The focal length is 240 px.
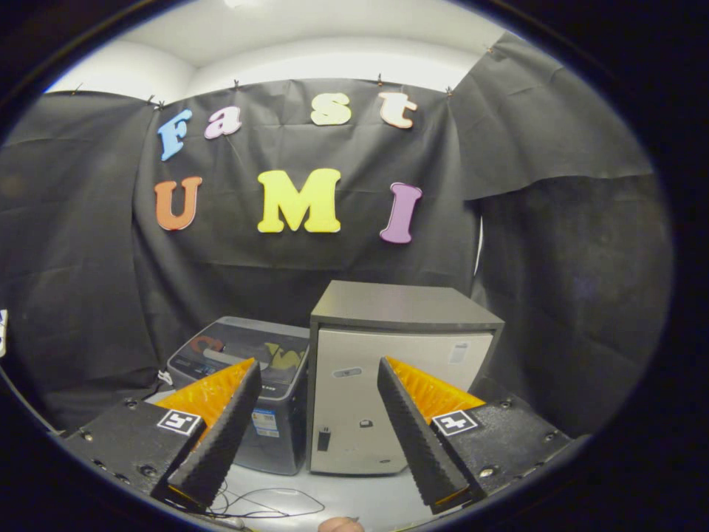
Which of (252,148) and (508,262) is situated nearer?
(508,262)

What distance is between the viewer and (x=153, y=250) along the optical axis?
0.913m

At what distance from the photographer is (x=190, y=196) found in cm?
91.9

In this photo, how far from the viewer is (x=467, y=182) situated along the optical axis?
87.9 cm

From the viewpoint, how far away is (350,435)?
44.6 centimetres

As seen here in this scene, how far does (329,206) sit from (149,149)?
3.977 ft

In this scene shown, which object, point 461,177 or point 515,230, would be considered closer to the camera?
point 515,230

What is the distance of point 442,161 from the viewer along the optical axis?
2.978 ft

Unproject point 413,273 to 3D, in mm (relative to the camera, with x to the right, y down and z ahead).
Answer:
(256, 37, 1000)

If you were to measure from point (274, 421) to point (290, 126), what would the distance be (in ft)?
4.149

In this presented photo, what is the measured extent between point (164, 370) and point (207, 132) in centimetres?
160.9

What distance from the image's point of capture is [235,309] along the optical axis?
1024 millimetres

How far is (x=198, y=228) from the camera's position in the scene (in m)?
0.949

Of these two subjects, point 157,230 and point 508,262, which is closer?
point 508,262

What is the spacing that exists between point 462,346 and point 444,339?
5.0 centimetres

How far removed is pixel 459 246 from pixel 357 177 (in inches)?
21.07

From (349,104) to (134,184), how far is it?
1.281 metres

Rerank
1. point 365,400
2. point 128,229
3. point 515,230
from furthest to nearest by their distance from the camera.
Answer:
point 128,229, point 515,230, point 365,400

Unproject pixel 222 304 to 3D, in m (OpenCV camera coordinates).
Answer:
(-0.637, 0.215, 1.019)

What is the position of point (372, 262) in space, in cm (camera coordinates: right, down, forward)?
(7.7, -1.6, 100.1)

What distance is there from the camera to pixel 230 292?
1.009m

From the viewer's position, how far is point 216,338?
25.06 inches

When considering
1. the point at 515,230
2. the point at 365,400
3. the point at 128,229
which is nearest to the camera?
the point at 365,400
